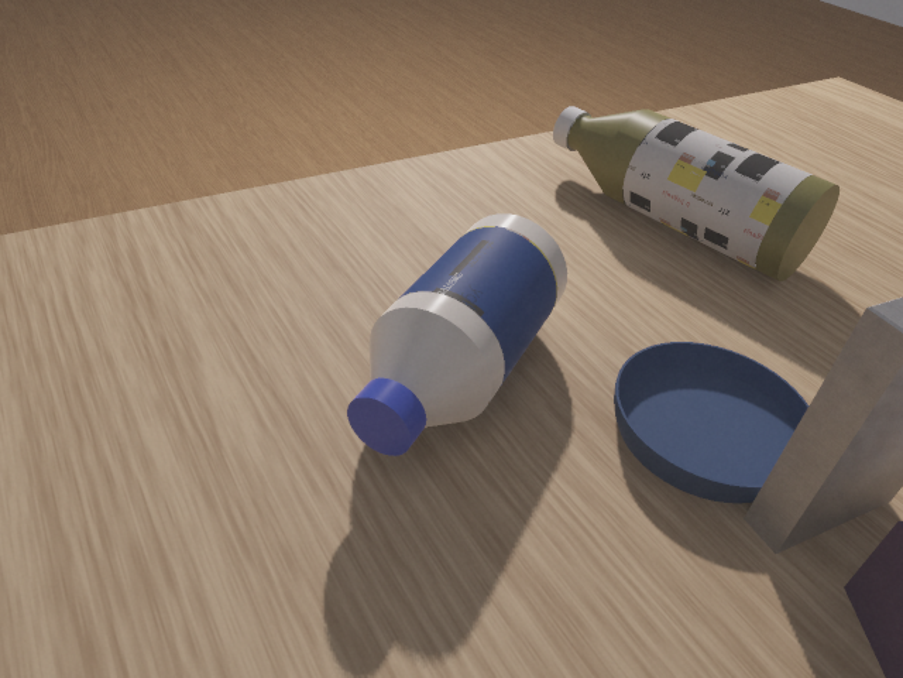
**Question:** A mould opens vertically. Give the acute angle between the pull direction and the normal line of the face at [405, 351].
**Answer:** 35 degrees.

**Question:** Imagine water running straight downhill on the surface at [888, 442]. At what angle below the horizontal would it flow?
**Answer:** 90 degrees.

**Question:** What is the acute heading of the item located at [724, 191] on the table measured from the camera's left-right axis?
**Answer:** 46 degrees.

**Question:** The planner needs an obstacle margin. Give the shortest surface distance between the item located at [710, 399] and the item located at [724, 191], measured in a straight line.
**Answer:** 92 mm.

